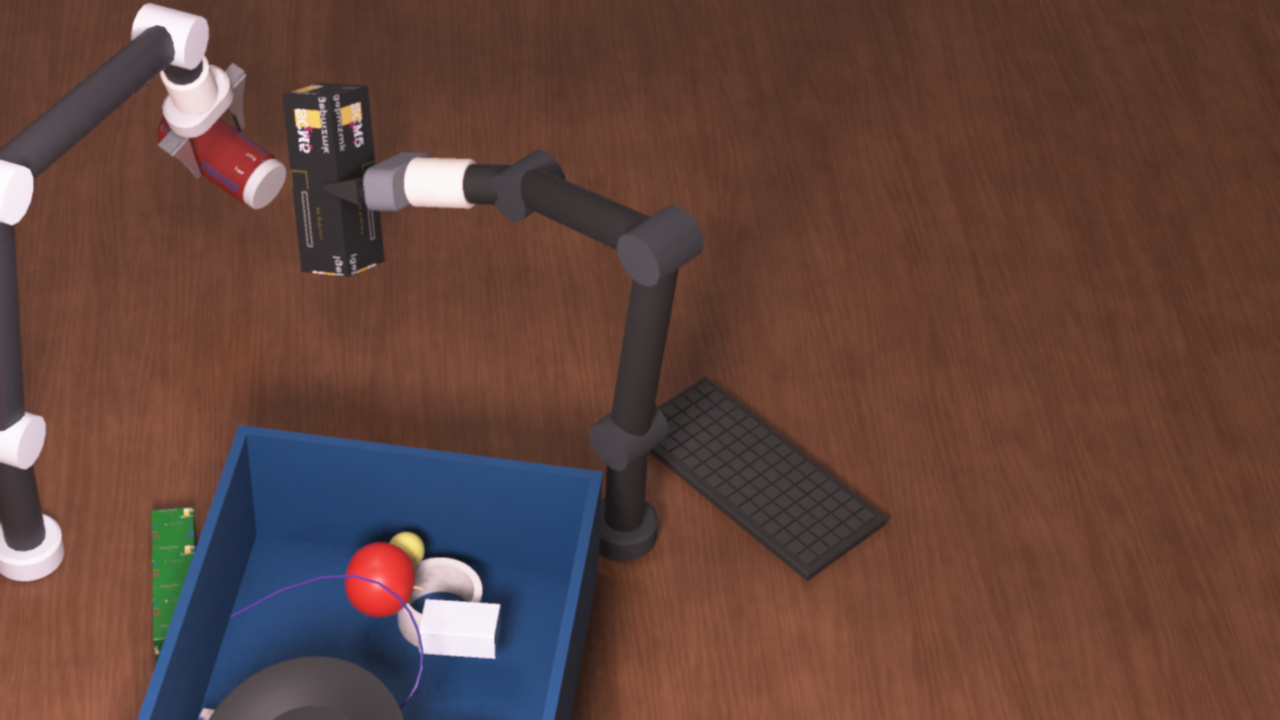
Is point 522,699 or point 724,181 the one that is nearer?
point 522,699

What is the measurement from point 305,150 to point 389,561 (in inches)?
20.38

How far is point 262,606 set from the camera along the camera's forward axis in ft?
8.95

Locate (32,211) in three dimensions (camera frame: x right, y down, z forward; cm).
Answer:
(-77.7, -19.0, 316.9)

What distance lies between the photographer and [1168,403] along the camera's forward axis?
118.66 inches

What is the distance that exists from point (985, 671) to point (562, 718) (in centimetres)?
49.1

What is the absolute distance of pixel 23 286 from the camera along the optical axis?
3.07 meters

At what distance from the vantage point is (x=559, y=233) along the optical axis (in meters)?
3.18

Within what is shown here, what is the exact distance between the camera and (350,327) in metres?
3.05

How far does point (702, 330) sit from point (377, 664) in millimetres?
645

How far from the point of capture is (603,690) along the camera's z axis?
2.67 m

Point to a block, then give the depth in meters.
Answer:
(460, 628), 2.608 meters

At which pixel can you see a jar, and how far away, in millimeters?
(235,163), 2937 millimeters

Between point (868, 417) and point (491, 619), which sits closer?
point (491, 619)

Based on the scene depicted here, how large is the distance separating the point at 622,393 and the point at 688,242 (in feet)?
0.77

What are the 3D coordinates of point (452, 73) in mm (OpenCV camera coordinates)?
(-258, -394, 3403)

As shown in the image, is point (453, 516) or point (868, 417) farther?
point (868, 417)

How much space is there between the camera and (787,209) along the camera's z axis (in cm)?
323.4

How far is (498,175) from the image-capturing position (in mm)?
2755
